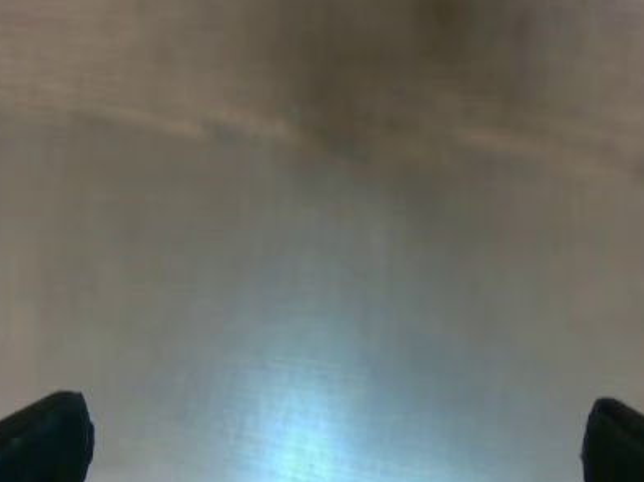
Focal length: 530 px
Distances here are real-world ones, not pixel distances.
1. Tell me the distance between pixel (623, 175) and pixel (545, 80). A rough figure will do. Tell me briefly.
Approximately 63 millimeters.
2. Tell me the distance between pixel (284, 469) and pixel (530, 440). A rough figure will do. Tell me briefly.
Approximately 130 millimeters.
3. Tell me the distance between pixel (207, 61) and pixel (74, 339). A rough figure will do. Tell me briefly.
Approximately 168 millimeters.
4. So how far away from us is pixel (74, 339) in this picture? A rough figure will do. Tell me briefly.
Approximately 291 millimeters.
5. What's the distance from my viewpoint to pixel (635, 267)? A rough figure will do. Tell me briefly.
Depth: 269 millimeters.
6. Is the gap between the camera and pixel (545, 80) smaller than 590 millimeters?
yep
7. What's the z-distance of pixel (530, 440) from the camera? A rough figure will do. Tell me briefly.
Close to 273 millimeters.
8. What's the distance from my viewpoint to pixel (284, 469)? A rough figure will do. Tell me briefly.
Roughly 282 millimeters from the viewpoint.
